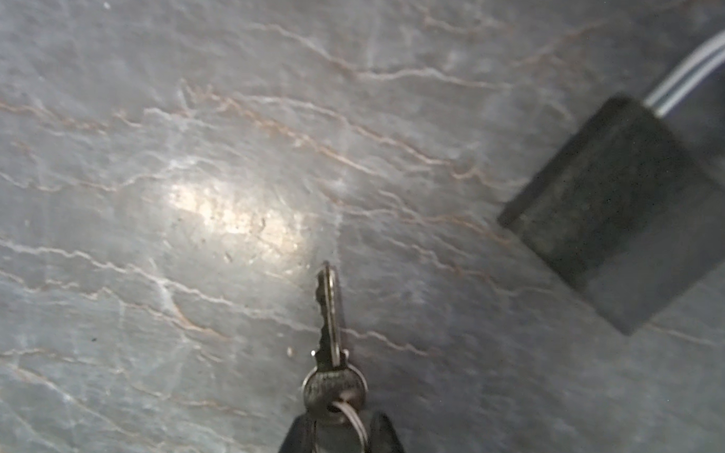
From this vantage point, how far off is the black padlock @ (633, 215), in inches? Depth: 2.5 in.
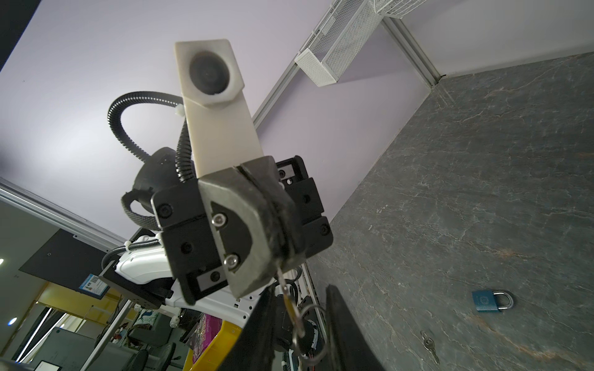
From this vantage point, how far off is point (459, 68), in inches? Depth: 24.3 in.
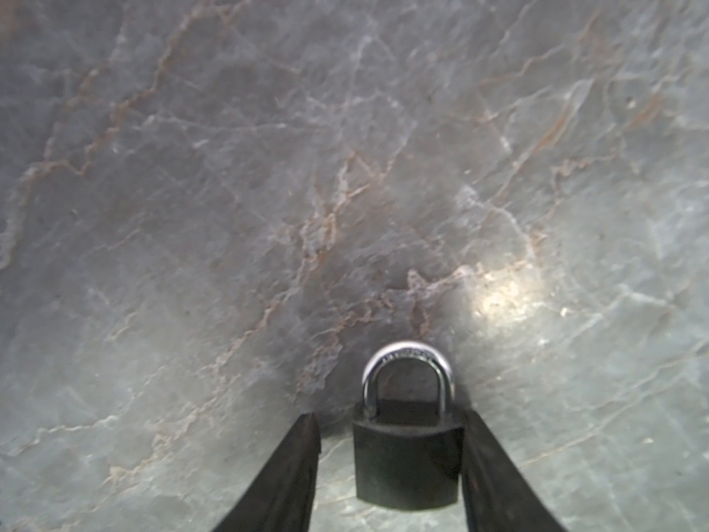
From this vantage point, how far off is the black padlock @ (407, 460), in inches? Depth: 3.3 in.
